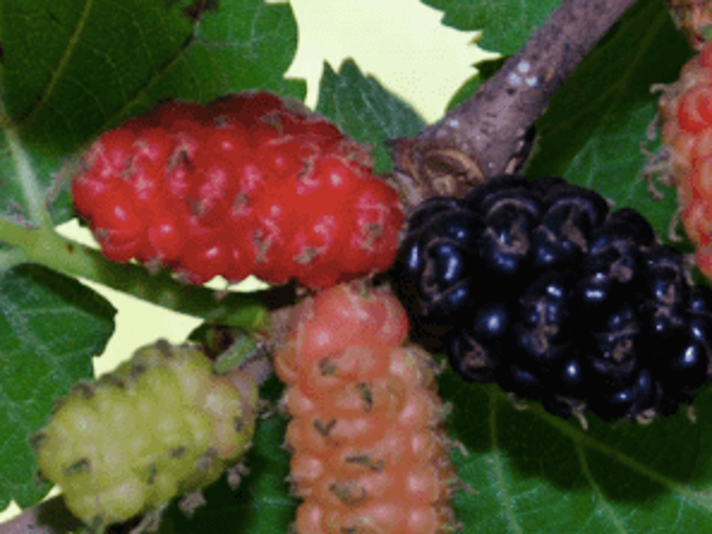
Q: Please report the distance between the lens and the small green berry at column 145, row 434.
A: 16.4 cm
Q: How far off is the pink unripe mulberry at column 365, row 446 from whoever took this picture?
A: 16.7 cm
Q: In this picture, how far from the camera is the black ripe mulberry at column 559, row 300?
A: 16.7 cm
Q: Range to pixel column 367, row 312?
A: 17.0 cm
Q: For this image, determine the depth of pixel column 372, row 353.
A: 16.9 cm
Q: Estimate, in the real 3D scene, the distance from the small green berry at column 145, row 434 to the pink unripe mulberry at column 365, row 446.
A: 1.5 cm
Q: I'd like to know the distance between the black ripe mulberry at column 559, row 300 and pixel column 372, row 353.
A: 1.4 cm
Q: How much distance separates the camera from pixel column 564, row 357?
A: 16.9 cm
